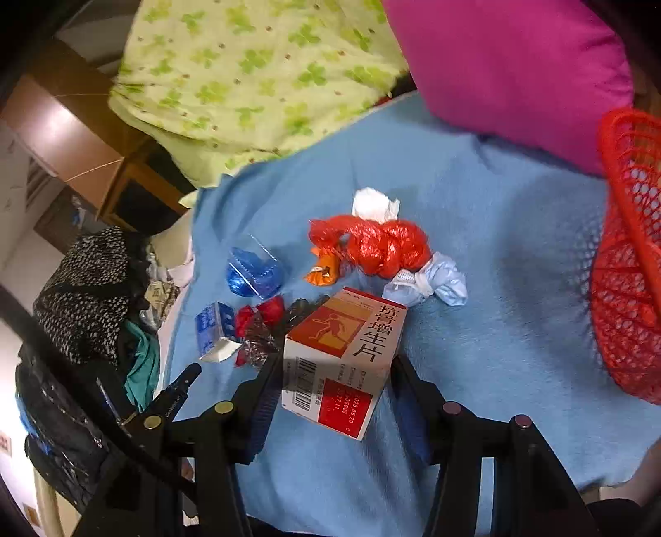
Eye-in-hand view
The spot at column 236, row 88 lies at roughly 627 millimetres from the camera.
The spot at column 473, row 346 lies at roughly 190 millimetres from the camera.
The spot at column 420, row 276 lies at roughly 220 millimetres from the camera.
